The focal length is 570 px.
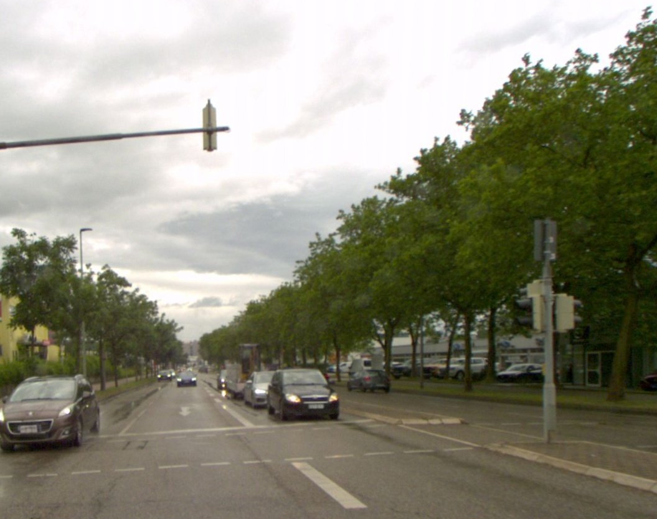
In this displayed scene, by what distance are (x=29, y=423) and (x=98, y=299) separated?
1966 cm

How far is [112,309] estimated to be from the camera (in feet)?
118

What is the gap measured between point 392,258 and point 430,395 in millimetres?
7896

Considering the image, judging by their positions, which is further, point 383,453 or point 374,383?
point 374,383

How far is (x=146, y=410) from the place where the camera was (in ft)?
72.4

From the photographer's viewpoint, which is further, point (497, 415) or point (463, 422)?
point (497, 415)

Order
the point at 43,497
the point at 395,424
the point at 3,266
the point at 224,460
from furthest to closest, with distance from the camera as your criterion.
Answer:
the point at 3,266
the point at 395,424
the point at 224,460
the point at 43,497

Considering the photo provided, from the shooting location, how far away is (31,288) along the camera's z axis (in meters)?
19.4

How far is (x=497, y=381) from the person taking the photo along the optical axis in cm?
4115

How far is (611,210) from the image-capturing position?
20.5 m

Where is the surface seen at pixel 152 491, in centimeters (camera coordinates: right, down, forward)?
(-241, 318, 720)

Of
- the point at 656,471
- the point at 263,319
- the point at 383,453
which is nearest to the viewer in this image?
the point at 656,471

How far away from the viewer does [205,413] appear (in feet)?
67.9

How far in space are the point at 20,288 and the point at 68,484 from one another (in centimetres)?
1404

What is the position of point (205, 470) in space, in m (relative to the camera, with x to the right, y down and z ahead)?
(-2.01, 3.45, 8.82)

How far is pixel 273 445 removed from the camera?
11.6m

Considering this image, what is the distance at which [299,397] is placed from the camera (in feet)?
52.2

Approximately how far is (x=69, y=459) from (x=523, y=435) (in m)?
10.0

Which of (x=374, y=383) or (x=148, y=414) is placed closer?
(x=148, y=414)

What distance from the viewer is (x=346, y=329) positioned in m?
51.3

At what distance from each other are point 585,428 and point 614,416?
5.18m

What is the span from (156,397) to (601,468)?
87.8ft

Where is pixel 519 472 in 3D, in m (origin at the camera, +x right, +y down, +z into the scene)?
(2.73, 3.17, 8.92)
